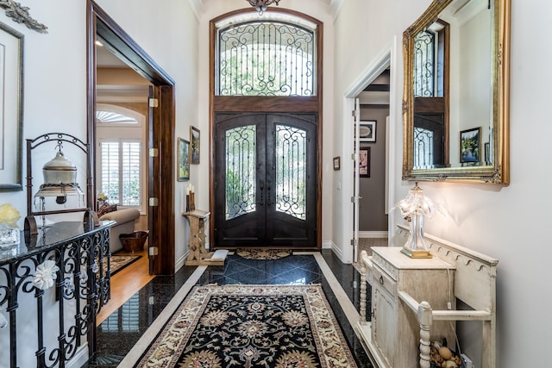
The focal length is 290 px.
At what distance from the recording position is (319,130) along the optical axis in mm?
5191

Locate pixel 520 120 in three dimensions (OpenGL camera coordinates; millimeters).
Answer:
(1111, 290, -1339)

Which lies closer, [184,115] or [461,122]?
[461,122]

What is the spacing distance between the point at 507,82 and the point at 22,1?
2.48 m

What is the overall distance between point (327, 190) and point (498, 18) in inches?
155

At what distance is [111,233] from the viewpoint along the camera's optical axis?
469 centimetres

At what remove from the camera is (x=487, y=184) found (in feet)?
4.98

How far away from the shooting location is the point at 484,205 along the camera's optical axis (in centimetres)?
155

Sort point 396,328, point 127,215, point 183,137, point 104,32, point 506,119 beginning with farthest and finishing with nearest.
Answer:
point 127,215, point 183,137, point 104,32, point 396,328, point 506,119

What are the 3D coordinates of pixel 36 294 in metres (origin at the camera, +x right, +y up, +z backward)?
(-1.10, -0.51, -1.36)

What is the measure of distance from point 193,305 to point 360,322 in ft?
5.19

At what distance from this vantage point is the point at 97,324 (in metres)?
2.56

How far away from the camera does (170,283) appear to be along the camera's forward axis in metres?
3.53

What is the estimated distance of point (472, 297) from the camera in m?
1.53

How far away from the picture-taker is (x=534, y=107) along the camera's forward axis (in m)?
1.26

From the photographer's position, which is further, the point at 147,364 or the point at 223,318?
the point at 223,318

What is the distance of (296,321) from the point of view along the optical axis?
2.56m

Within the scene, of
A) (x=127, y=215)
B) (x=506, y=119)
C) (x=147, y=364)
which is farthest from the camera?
(x=127, y=215)

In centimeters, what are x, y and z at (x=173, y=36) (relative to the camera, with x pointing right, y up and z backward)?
(-134, 193, -386)

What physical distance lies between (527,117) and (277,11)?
4.87 metres

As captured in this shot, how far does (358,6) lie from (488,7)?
2.59 metres

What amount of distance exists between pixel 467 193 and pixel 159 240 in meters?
3.41

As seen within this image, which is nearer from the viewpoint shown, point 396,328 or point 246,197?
point 396,328
